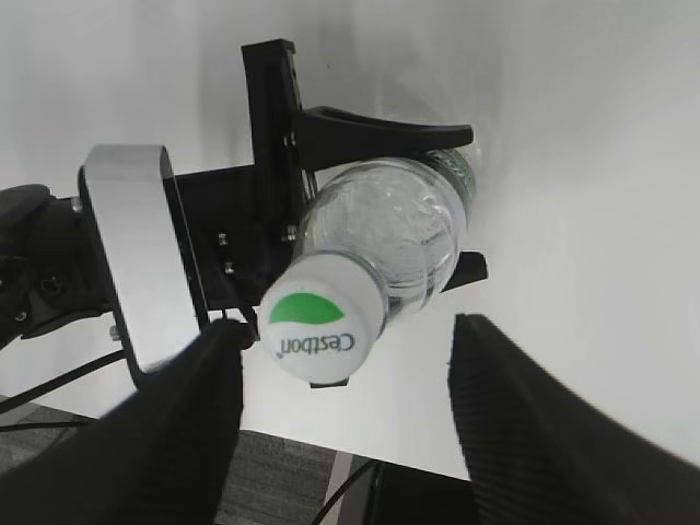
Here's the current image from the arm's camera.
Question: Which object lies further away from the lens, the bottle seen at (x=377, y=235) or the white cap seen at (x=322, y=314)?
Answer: The bottle is further.

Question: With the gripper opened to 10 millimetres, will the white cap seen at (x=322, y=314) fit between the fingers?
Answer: No

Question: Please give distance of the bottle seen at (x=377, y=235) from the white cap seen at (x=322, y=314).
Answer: That's roughly 55 millimetres.

